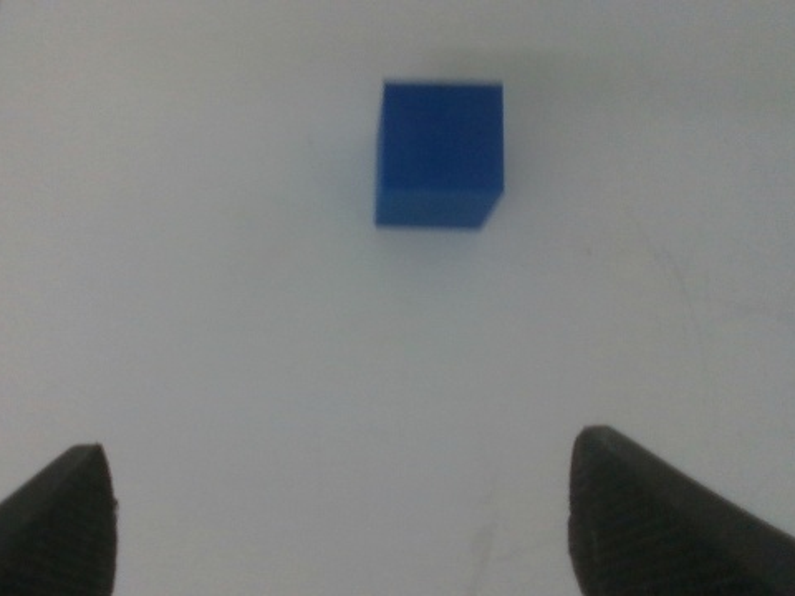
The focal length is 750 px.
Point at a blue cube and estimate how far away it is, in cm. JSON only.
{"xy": [439, 153], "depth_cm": 30.0}
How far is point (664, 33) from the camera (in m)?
0.368
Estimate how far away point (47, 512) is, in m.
0.093
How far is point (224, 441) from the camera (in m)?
0.330
